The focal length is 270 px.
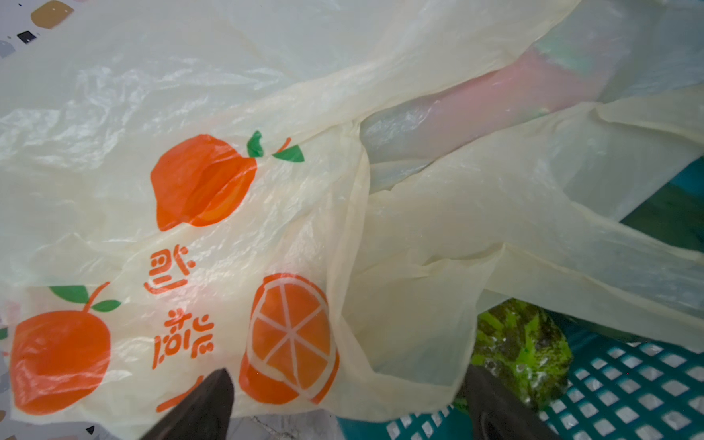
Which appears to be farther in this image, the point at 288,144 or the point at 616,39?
the point at 616,39

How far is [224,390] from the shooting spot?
0.087m

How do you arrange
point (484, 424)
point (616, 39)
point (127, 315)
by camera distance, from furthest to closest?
point (616, 39) > point (127, 315) > point (484, 424)

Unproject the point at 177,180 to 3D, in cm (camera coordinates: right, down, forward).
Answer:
(-9.5, -2.0, 14.7)

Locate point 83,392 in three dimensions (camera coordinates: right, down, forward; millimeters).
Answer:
(-144, 86, 139)

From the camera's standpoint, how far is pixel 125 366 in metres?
0.143

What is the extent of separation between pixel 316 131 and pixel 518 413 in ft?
0.499

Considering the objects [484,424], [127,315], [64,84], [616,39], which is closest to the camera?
[484,424]

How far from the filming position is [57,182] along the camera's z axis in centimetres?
14.6

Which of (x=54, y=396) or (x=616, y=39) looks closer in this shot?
(x=54, y=396)

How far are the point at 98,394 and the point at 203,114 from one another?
151 millimetres

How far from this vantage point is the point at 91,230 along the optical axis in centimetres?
14.8

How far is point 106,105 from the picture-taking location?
0.467ft

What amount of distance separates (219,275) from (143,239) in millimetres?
47

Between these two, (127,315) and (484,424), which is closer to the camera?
(484,424)

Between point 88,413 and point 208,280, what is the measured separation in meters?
0.090

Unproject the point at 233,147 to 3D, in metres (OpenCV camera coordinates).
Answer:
(-0.066, -0.037, 0.151)

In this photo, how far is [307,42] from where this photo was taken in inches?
6.02

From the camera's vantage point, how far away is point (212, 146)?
0.147 meters

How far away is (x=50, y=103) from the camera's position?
128 mm

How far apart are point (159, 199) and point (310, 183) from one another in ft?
0.273

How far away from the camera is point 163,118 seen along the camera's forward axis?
0.148m

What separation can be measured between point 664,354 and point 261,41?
0.905ft
